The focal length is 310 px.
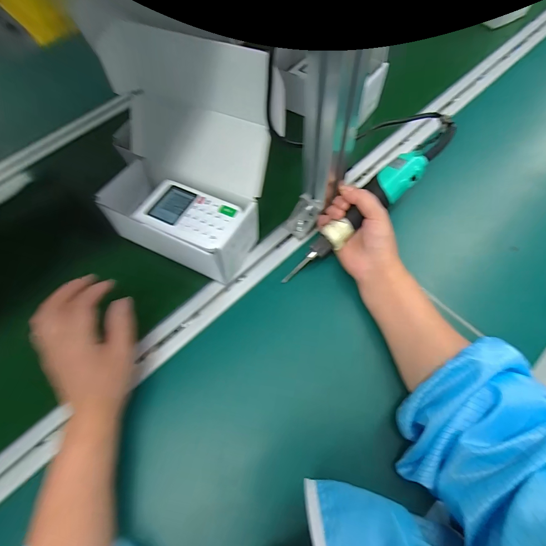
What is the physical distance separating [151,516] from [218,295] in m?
0.24

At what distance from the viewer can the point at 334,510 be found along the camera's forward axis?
241mm

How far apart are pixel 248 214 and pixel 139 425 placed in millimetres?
267

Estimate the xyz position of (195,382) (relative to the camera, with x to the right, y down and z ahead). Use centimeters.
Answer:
(-9.4, 13.3, 37.9)

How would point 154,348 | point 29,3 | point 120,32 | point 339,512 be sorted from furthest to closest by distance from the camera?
1. point 29,3
2. point 154,348
3. point 120,32
4. point 339,512

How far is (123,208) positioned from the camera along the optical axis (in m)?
0.42

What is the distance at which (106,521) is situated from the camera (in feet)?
0.99

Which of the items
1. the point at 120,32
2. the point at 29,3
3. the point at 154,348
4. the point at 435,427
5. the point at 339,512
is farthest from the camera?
the point at 29,3

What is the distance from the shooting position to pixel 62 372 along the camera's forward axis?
30.6cm

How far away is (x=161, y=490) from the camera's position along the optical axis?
33.2 cm

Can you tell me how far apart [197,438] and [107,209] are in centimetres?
30.3

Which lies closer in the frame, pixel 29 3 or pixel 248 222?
pixel 248 222

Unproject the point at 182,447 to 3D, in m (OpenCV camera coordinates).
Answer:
(-0.102, 0.198, 0.354)

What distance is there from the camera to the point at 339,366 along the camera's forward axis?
392mm

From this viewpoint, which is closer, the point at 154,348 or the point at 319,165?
the point at 319,165

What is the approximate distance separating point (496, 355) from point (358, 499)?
0.17m

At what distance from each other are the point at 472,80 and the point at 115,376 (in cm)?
72.5

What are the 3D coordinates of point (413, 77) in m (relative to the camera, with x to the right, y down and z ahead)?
(0.325, -0.454, 0.723)

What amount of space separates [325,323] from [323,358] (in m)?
0.04

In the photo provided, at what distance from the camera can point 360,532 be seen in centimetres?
22.1

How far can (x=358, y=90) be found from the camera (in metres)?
0.28

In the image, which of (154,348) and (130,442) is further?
(154,348)

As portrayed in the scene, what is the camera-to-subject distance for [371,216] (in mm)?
363
